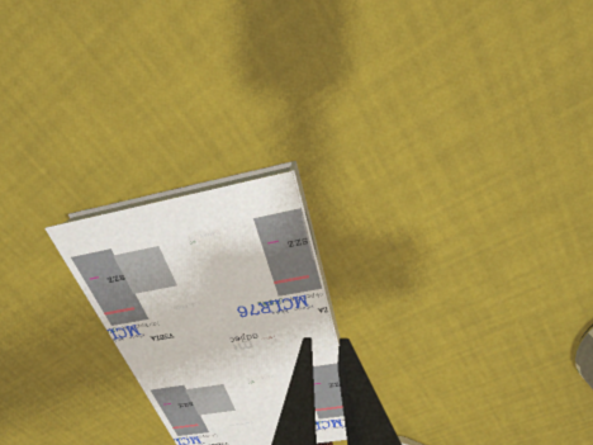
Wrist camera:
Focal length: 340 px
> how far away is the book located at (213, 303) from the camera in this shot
Its depth is about 0.175 metres.
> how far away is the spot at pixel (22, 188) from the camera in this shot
Its depth is about 0.173 metres.
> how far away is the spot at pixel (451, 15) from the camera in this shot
Its depth is about 0.134 metres.
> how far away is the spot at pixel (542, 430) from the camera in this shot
Its depth is about 0.229 metres.
